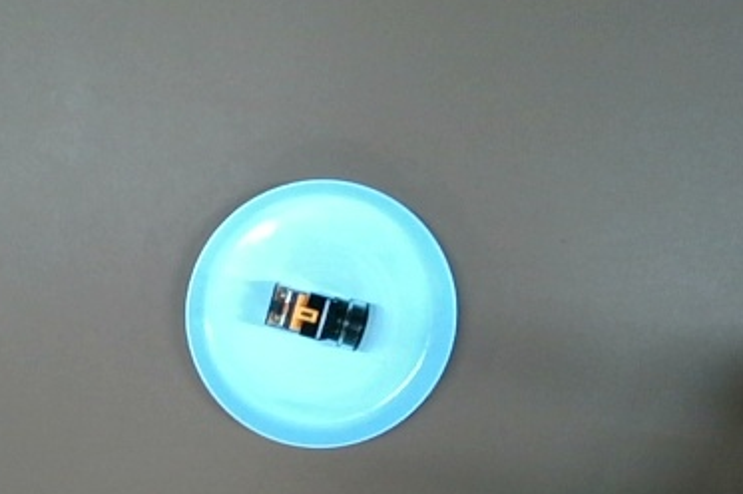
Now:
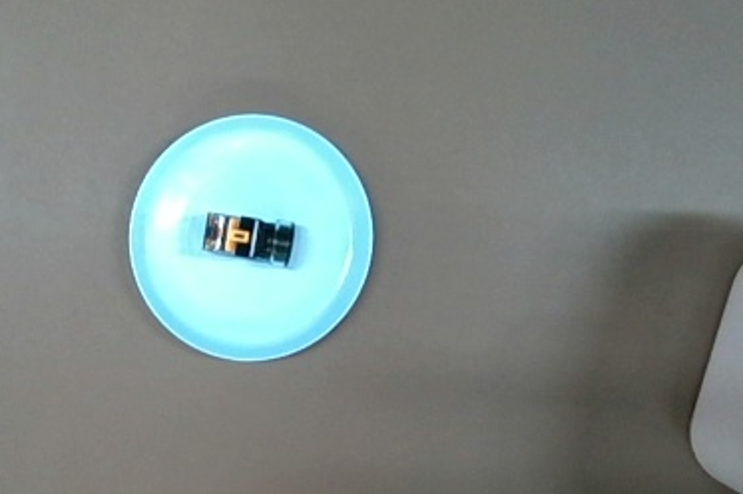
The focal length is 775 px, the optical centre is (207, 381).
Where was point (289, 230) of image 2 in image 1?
[363, 311]
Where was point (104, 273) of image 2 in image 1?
[156, 332]
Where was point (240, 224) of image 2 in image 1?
[308, 301]
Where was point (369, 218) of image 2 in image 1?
[454, 306]
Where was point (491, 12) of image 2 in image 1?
[620, 89]
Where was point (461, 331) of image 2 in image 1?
[542, 439]
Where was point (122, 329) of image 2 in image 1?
[169, 394]
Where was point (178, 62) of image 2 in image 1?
[260, 113]
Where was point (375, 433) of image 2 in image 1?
out of view
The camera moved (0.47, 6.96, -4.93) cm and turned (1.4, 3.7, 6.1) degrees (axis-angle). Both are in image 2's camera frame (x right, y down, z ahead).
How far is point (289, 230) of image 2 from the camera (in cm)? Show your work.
Same point in image 1: (363, 311)
Lens distortion: small
Without the rotation = (363, 311) rotated by (-1.4, -3.7, -6.1) degrees = (304, 317)
Disparity in y = 317 - 230 = 87 px
Pixels from centre = 317 - 381 = -64 px
Depth = (focal length * move down - pixels from centre * move ahead) / disparity = (775 * 6.96 - (-64) * (-4.93)) / 87 = (5394 - 315.52) / 87 = 5078.48 / 87 = 58.4 cm
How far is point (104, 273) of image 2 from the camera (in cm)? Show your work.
Same point in image 1: (156, 332)
Lens distortion: small
Without the rotation = (156, 332) rotated by (-1.4, -3.7, -6.1) degrees = (102, 359)
Disparity in y = 359 - 273 = 86 px
Pixels from centre = 359 - 381 = -22 px
Depth = (focal length * move down - pixels from centre * move ahead) / disparity = (775 * 6.96 - (-22) * (-4.93)) / 86 = (5394 - 108.46) / 86 = 5285.54 / 86 = 61.5 cm
